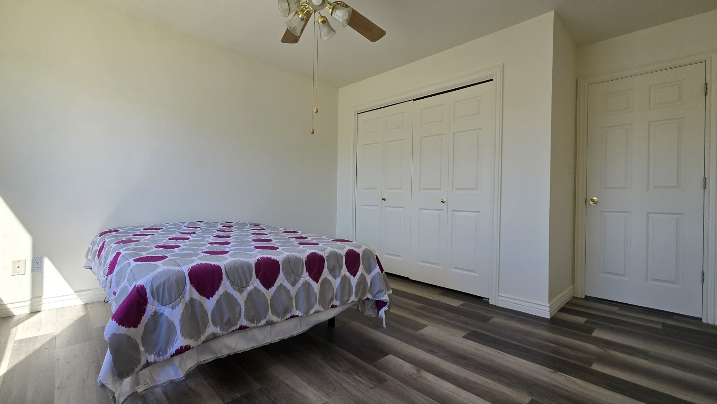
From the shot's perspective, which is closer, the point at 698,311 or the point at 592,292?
the point at 698,311

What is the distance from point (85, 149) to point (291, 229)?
1978 mm

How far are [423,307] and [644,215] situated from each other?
78.9 inches

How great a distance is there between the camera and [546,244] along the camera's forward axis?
2541 mm

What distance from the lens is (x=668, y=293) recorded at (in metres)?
2.65

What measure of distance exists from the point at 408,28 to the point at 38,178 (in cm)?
311

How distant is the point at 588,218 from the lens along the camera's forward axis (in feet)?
9.87

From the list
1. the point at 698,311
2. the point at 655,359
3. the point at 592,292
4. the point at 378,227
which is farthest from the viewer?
the point at 378,227

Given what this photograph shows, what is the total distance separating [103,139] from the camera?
104 inches

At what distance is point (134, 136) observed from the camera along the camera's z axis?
2785 millimetres

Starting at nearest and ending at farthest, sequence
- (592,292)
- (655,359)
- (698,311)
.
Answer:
(655,359) → (698,311) → (592,292)

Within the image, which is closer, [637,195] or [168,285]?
[168,285]

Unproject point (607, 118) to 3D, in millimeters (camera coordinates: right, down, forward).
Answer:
(2210, -735, 2912)

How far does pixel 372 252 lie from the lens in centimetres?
204

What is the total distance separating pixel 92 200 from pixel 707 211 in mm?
4770

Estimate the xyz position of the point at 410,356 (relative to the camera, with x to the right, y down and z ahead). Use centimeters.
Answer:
(29, 87, 185)

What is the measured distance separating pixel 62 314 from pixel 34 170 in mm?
1067

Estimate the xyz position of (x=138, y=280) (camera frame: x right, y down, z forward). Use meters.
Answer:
(-0.85, 0.30, 1.25)

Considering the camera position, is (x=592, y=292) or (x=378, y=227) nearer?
(x=592, y=292)

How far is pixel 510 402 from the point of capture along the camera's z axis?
1.44 m

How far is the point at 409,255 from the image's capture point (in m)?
3.61

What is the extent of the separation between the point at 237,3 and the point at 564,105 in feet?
9.05

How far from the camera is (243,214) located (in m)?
3.48
